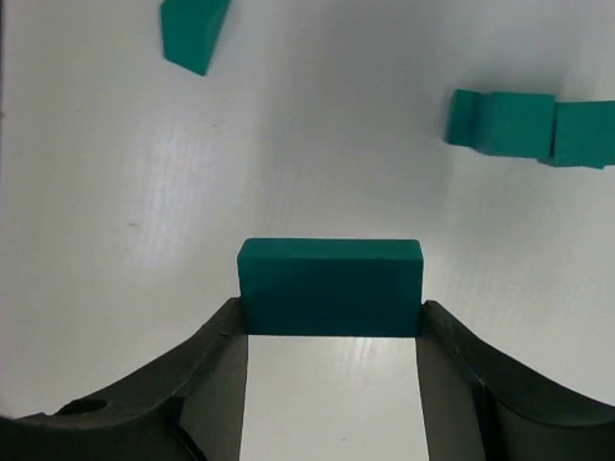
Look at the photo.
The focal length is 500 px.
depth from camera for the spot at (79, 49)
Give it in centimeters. About 29 cm from the camera.
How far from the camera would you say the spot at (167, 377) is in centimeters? I'd estimate 9 cm.
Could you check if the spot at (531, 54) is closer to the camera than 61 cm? yep
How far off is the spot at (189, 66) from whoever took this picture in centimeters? The camera is 28 cm from the spot at (189, 66).
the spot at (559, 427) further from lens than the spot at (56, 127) nope
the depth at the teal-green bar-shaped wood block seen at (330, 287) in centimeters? Maybe 14 cm.
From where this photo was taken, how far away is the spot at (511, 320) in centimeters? Roughly 28 cm.
